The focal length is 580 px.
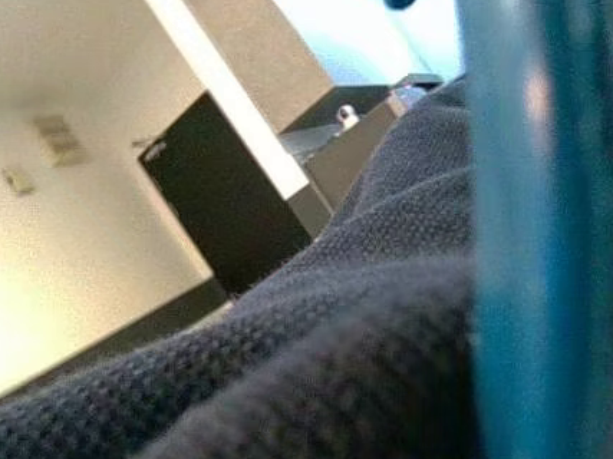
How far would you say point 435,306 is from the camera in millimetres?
69

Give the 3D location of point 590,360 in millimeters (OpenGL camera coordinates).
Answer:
(31, -14, -62)

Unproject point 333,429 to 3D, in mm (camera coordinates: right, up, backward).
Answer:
(3, -21, -60)

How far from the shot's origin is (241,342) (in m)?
0.075

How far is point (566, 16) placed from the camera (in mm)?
59

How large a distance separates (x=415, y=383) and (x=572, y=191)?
27 mm

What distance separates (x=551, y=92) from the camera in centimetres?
6.1

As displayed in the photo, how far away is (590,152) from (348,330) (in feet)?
0.111

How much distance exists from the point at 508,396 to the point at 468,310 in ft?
0.035

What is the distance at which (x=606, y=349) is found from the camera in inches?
2.45

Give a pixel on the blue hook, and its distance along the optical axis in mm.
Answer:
[546, 251], 63 mm

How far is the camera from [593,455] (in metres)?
0.063

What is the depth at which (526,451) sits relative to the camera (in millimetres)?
63

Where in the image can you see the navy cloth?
(287,436)

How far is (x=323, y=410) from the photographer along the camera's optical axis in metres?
0.061
